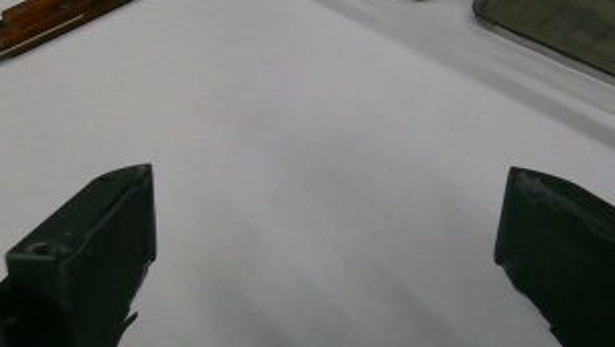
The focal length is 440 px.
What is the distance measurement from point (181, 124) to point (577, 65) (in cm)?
15.7

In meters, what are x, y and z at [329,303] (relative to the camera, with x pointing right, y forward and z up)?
(0.006, 0.126, -0.036)

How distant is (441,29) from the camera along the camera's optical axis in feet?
0.642

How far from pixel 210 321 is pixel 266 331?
1.7 cm

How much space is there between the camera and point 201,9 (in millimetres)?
219

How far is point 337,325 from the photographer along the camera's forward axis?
12.2cm

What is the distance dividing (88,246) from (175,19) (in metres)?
0.177

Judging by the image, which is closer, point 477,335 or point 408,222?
point 477,335

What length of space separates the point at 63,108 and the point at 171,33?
0.062 metres

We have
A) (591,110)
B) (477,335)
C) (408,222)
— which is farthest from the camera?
(591,110)

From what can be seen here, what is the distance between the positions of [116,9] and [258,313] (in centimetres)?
18.4

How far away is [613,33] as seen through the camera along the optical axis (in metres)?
0.160

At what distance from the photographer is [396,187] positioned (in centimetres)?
14.8

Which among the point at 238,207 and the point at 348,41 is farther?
the point at 348,41

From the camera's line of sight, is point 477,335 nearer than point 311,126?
Yes

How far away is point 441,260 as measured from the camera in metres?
0.132

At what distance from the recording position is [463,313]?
123 millimetres

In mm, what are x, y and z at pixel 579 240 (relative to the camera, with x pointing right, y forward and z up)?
(44, 75, -11)

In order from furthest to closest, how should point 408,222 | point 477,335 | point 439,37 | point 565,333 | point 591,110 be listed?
point 439,37
point 591,110
point 408,222
point 477,335
point 565,333

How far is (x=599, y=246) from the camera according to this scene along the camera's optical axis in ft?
0.233

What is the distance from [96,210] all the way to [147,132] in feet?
0.342

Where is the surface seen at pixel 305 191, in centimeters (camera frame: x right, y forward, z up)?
(-0.1, 14.9, -0.6)

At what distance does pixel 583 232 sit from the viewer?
0.074 meters
